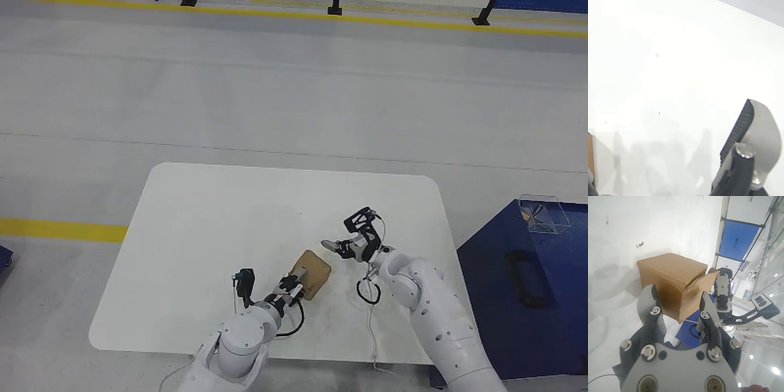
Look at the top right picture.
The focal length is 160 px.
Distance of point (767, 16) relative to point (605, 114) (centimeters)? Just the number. 154.0
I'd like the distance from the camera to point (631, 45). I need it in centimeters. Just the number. 28.5
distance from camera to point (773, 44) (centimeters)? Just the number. 31.1
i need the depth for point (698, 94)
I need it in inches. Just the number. 10.0
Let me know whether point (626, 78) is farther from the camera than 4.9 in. yes
